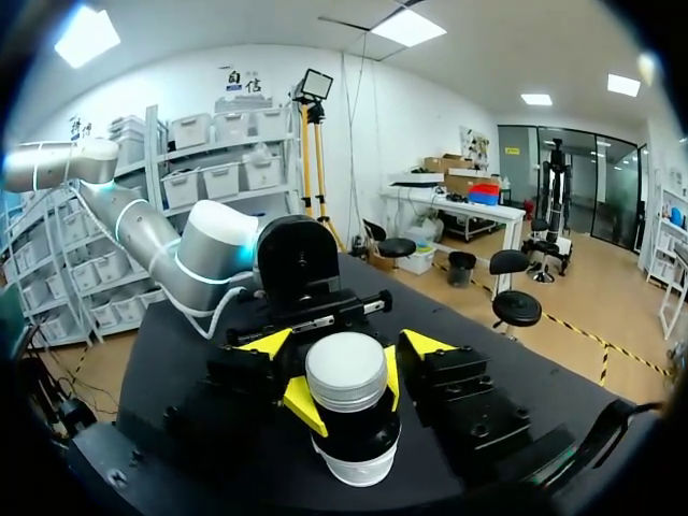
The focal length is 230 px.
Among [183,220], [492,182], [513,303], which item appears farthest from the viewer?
[492,182]

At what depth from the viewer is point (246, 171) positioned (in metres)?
1.429

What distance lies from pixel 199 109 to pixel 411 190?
7.335ft

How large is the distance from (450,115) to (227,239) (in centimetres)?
407.1

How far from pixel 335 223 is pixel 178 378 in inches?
91.82

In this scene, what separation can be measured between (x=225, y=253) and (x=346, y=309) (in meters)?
0.194

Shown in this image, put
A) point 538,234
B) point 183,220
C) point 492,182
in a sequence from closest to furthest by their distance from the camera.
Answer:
point 183,220 < point 538,234 < point 492,182

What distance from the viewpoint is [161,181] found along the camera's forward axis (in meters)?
1.110

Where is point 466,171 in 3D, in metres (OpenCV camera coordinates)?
(1.496, -1.062, 2.493)

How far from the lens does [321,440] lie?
10.3 centimetres

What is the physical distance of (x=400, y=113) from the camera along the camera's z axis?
2.531 meters

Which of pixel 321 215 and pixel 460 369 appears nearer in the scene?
pixel 460 369

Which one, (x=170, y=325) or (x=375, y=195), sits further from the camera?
(x=375, y=195)

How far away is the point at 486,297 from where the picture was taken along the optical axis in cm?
167.8

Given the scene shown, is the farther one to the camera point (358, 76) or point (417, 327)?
point (358, 76)

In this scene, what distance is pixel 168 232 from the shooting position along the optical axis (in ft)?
0.934

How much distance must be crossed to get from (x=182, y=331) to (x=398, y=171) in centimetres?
288.4

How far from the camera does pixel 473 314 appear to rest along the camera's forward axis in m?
1.505

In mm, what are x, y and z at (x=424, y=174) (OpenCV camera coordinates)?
(726, -773, 2023)

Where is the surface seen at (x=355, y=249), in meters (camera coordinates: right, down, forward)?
(0.073, -0.054, 2.721)

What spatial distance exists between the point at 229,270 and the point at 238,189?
141.1 cm

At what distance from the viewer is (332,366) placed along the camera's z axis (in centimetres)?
9.4

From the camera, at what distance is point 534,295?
1568 mm
